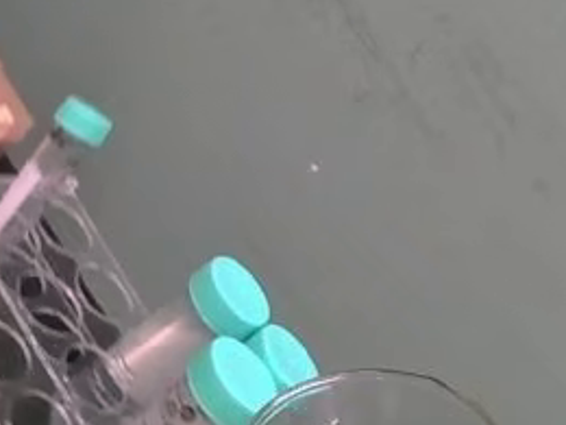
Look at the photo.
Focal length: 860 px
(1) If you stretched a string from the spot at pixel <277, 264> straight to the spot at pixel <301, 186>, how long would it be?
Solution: That's roughly 7.2 cm.
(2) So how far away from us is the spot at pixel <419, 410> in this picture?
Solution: It's about 15.2 cm away.
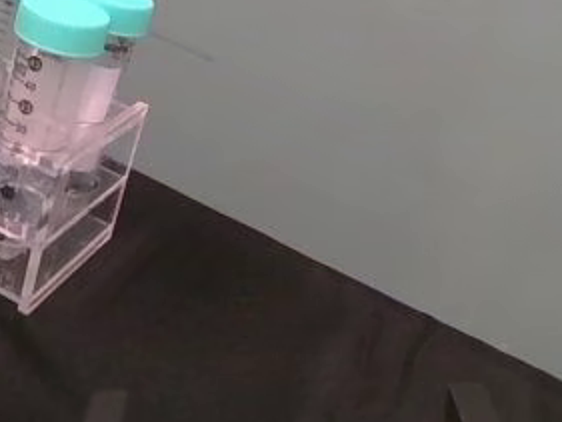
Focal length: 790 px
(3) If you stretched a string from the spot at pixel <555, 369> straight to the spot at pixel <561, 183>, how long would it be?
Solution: That's roughly 18.2 cm.
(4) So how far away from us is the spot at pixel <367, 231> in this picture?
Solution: It's about 73.9 cm away.
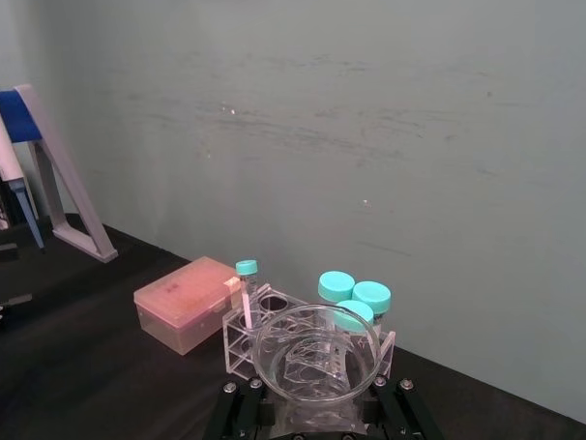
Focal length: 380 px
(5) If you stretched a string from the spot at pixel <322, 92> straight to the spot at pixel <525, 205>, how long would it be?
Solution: That's roughly 38.6 cm.
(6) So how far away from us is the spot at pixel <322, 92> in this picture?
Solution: It's about 69.9 cm away.
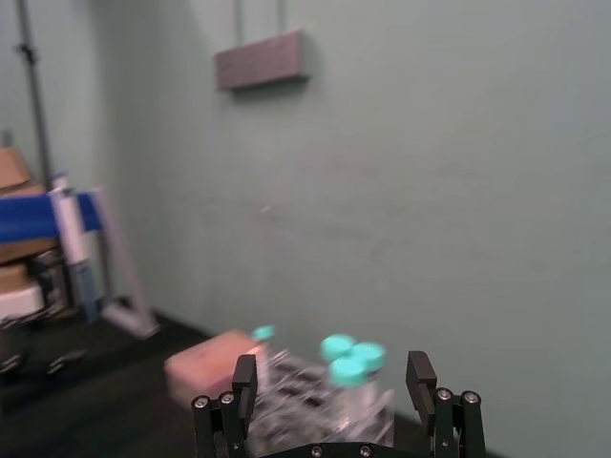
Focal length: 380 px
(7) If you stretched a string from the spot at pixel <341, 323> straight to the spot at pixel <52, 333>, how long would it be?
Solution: That's roughly 57.8 cm.
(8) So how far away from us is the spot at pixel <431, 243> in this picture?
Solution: It's about 70.3 cm away.
